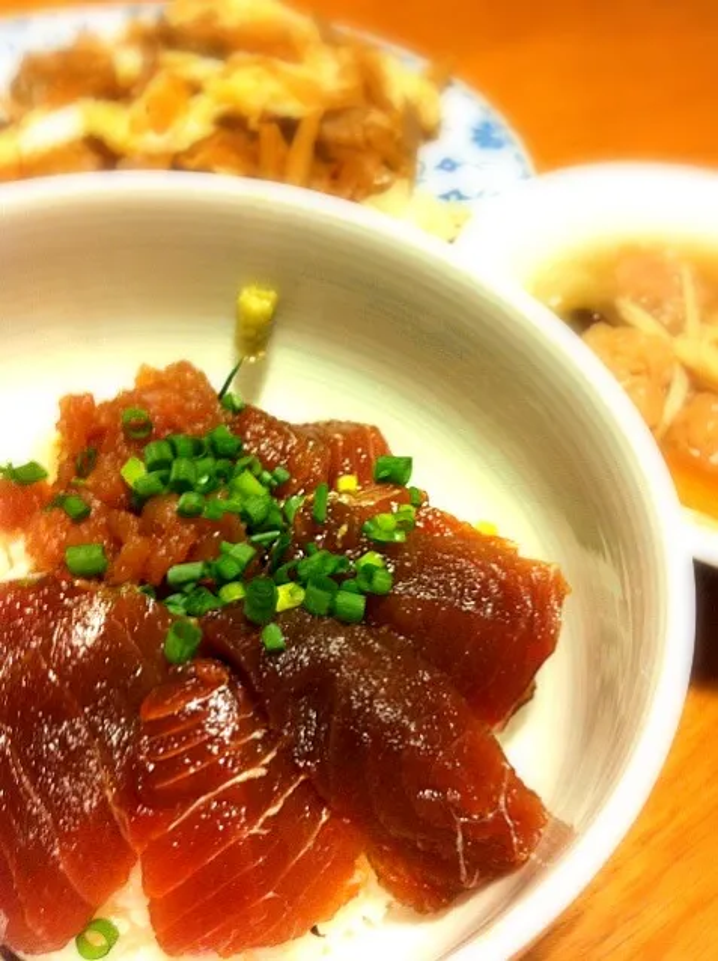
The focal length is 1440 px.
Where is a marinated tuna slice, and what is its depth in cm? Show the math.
Pixel: (389, 753)
Edges: (238, 609), (506, 871)
Span in the image = sqrt((506 - 238)^2 + (871 - 609)^2) = 375 px
Actual span ≈ 6.0 cm
Distance from the camera = focal length * actual span / span in the image = 1440 * 6.0 / 375 = 23.0 cm
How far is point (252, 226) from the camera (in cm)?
28.8
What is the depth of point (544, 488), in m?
0.277
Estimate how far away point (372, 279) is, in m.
0.288
